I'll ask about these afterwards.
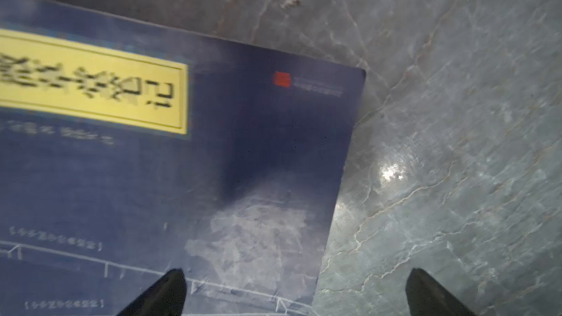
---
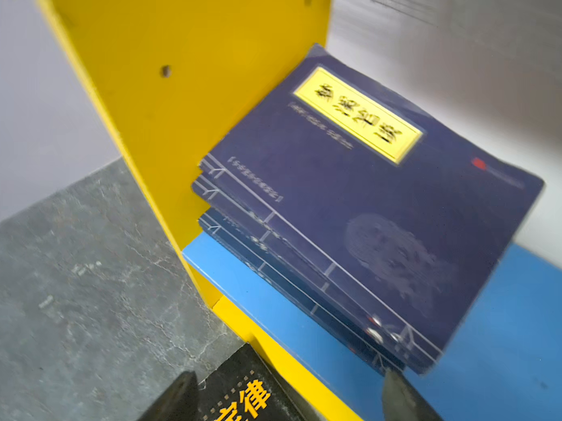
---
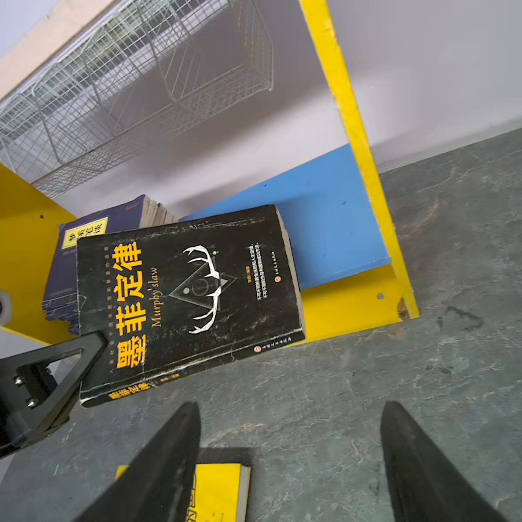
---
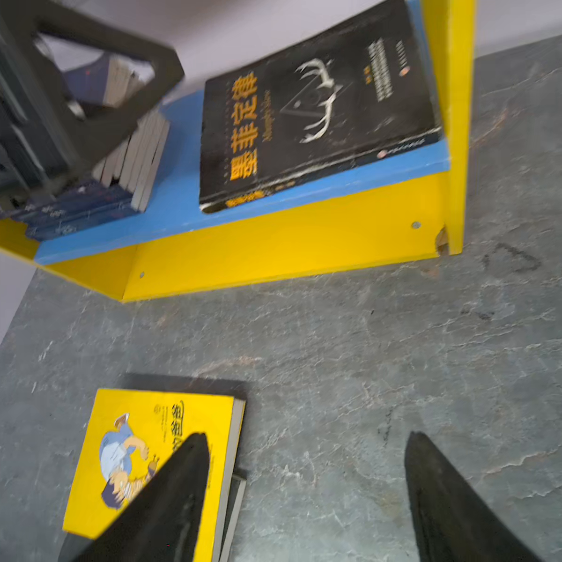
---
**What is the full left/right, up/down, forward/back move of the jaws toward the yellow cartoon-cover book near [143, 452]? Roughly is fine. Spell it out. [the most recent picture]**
Left: eighteen centimetres / down: twenty-five centimetres / forward: eighteen centimetres.

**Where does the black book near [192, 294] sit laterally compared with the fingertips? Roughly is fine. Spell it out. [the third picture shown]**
Left: nine centimetres.

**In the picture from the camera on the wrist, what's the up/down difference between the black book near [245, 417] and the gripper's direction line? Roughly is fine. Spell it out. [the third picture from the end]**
Down: nineteen centimetres.

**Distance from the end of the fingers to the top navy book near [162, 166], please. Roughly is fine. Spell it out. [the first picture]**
Eight centimetres.

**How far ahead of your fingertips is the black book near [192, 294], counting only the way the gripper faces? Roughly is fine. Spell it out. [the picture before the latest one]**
Nineteen centimetres.

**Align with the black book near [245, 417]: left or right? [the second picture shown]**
Left.

